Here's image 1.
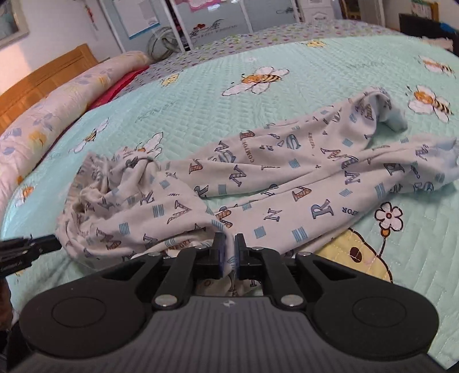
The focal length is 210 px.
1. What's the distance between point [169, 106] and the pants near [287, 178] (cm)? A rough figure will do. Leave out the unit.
42
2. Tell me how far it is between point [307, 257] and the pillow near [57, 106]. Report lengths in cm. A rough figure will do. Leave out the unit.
108
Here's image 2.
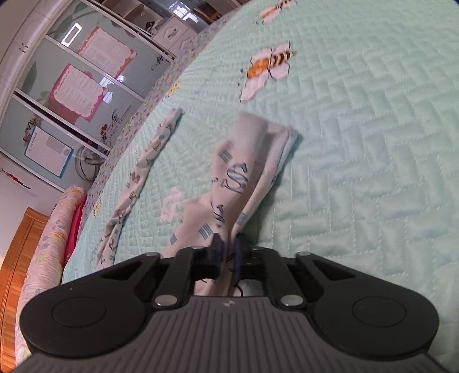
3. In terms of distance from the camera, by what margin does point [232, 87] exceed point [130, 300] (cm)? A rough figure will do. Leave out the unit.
27
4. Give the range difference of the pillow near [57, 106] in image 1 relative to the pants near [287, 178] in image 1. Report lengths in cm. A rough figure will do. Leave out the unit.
46
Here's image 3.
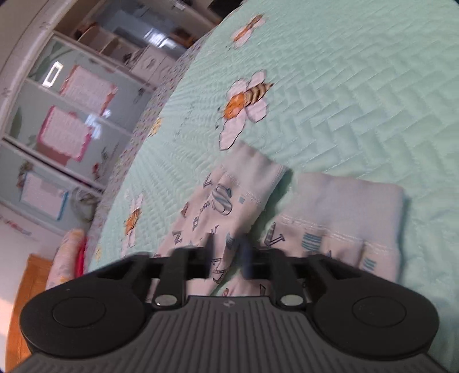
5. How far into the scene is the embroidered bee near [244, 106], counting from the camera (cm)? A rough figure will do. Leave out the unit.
26
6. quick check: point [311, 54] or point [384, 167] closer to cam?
point [384, 167]
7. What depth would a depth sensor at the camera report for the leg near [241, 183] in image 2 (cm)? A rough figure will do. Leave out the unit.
15
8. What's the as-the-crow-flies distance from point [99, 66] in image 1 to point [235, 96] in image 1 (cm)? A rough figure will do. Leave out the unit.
116
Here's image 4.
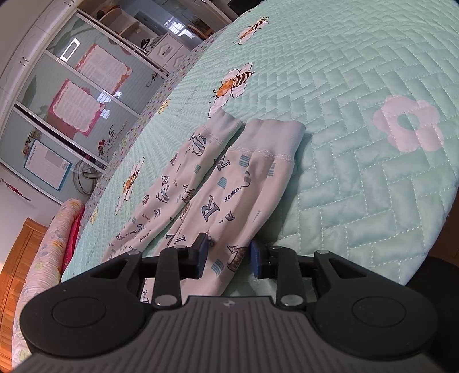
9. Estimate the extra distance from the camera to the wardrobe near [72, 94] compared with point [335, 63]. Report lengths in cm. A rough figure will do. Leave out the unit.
156
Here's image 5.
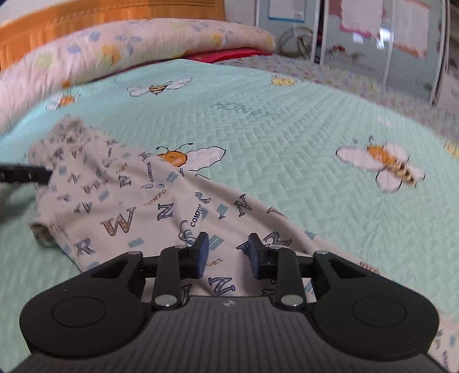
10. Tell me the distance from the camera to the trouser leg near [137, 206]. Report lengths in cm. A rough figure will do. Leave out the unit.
16
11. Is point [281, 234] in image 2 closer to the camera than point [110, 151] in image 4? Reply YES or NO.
YES
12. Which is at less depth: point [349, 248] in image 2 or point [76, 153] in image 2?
point [349, 248] in image 2
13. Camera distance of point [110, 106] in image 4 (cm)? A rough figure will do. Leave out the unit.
202
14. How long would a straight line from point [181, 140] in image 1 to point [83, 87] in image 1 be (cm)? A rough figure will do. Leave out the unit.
93
